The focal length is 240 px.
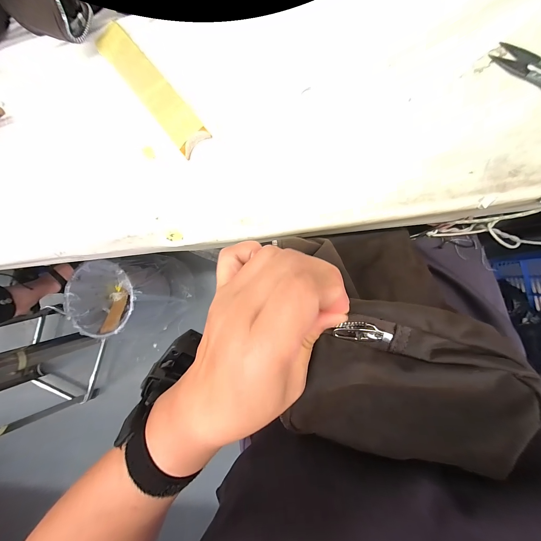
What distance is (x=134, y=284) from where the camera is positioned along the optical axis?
32.53 inches

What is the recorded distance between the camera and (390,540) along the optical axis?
11.6cm

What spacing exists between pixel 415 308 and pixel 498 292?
29.0cm

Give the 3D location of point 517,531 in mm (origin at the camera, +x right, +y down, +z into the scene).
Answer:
(113, 119, 109)

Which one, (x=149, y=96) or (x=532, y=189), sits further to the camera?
(x=149, y=96)

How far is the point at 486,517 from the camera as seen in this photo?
0.376 ft

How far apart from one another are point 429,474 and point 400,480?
1.7 centimetres

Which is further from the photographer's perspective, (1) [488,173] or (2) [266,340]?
(1) [488,173]

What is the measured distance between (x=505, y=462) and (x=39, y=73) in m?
0.575

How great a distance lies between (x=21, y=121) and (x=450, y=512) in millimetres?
539

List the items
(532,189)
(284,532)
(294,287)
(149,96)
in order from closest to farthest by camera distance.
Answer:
1. (294,287)
2. (284,532)
3. (532,189)
4. (149,96)

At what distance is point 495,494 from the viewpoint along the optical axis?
12.2 cm

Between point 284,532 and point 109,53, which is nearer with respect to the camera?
point 284,532

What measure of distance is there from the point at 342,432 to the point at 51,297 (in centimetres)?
147.4

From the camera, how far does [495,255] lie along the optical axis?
0.715 metres

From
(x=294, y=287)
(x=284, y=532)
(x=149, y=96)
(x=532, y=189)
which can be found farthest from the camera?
(x=149, y=96)

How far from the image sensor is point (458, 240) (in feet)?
1.052

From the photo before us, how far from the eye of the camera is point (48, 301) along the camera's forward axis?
3.711ft

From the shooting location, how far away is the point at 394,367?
0.451ft

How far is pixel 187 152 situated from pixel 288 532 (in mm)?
303

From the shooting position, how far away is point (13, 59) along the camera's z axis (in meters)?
0.306

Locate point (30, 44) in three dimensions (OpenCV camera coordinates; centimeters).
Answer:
(-31.3, -29.4, 31.2)

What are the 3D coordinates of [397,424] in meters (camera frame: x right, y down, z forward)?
(0.077, 0.094, 0.146)
